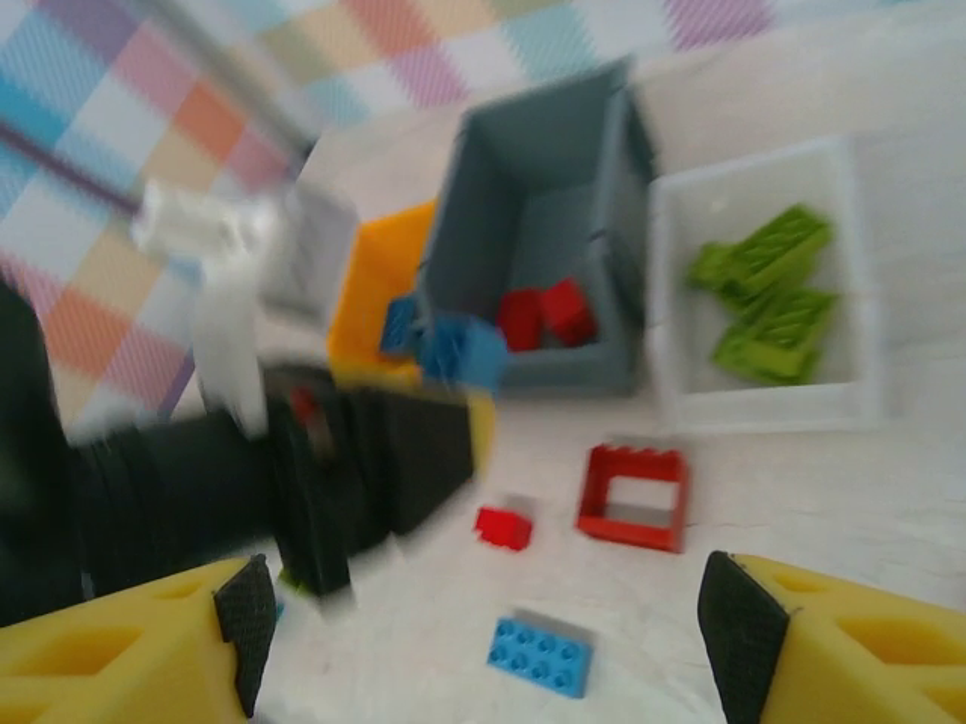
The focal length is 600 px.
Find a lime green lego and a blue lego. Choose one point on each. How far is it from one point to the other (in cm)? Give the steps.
Lime green lego: pixel (790, 240), depth: about 39.2 cm
Blue lego: pixel (554, 662), depth: about 37.0 cm
Offset in the image plane: about 31.4 cm
Depth offset = 39.2 - 37.0 = 2.2 cm
Total distance = sqrt(offset in the image plane^2 + depth offset^2) = sqrt(31.4^2 + 2.2^2) = 31.5 cm
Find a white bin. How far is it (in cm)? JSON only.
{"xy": [719, 202], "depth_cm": 42.5}
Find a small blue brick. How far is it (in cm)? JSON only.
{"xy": [397, 340], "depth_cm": 57.2}
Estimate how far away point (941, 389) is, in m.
0.348
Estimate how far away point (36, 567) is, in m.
0.134
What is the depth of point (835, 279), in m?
0.405
